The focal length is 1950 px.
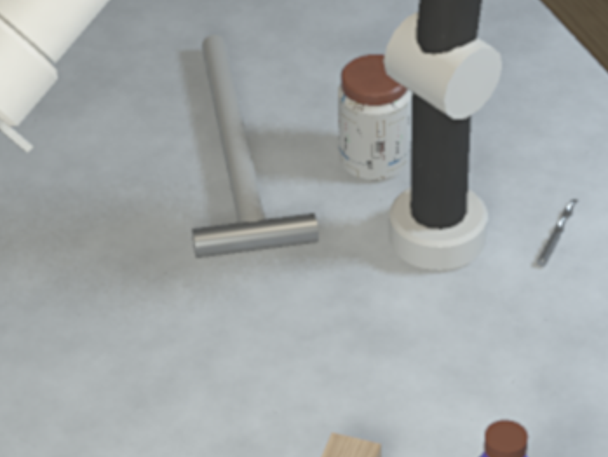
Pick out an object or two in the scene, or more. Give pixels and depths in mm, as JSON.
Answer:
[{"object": "jar", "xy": [373, 119], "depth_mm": 1751}, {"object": "hammer", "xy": [243, 177], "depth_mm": 1776}]

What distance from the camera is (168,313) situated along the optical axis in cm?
168.5

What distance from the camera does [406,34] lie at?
62.97 inches

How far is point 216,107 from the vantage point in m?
1.861

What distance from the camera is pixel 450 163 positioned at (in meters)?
1.654

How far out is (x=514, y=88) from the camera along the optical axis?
6.239ft

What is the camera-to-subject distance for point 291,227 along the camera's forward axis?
5.663 ft

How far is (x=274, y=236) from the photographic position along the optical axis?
1724 mm
